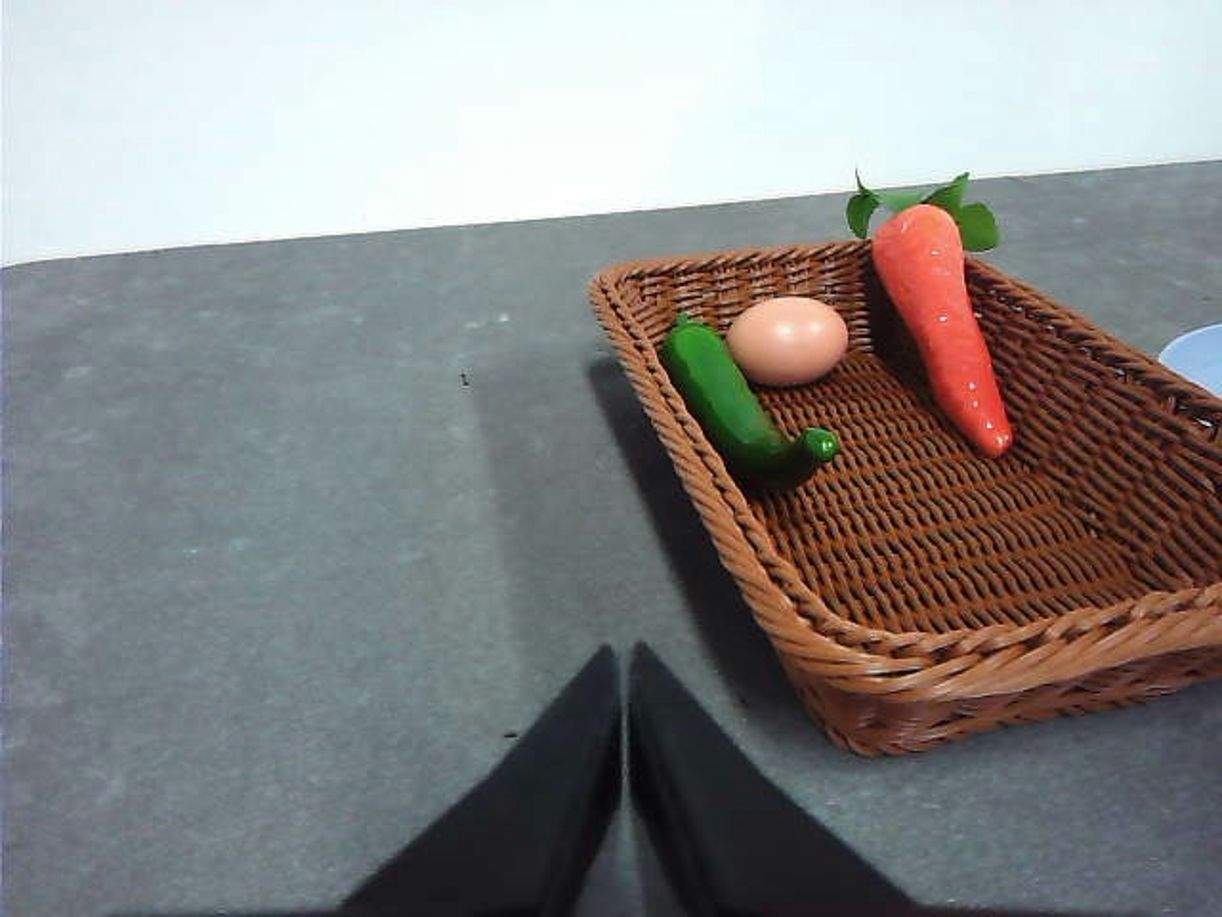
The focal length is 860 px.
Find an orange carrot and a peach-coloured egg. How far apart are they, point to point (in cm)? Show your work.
Orange carrot: pixel (946, 316), depth ≈ 39.8 cm
Peach-coloured egg: pixel (785, 341), depth ≈ 41.1 cm
Difference across the image ≈ 7.1 cm
Depth difference = 41.1 − 39.8 = 1.3 cm
Distance = √(difference across the image² + depth difference²) = √(7.1² + 1.3²) = 7.2 cm
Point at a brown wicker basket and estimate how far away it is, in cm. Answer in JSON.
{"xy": [993, 556], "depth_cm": 31.5}
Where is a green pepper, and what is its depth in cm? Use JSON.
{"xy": [737, 402], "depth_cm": 36.6}
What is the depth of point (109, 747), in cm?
26.7
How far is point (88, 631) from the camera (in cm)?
31.1
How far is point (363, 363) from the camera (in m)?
0.49
